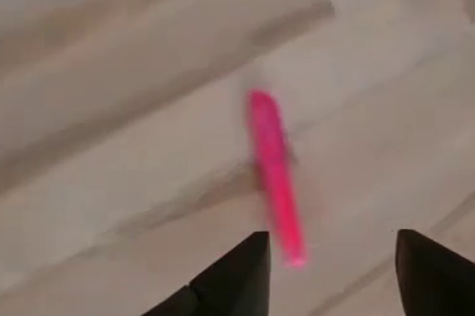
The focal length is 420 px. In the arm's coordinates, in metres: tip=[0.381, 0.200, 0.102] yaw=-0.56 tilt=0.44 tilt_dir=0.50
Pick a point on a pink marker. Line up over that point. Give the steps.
Pink marker: at (266, 122)
Spot straight below the gripper: (274, 216)
Error right in the picture: about -0.004 m
Error up in the picture: about 0.048 m
Picture right, in the arm's axes = (cos(yaw), sin(yaw)) = (cos(-0.56), sin(-0.56)) = (0.847, -0.531)
Picture up, in the arm's axes = (-sin(yaw), cos(yaw)) = (0.531, 0.847)
Move = error right * picture right + error up * picture up = -0.004 * (0.847, -0.531) + 0.048 * (0.531, 0.847) = (0.022, 0.043) m
Target = tip + move = (0.381, 0.200) + (0.022, 0.043) = (0.403, 0.243) m
Length of the move = sqrt(0.022^2 + 0.043^2) = 0.048 m
Lined up before moving (within 0.02 m)? 0.048 >= 0.02, so no
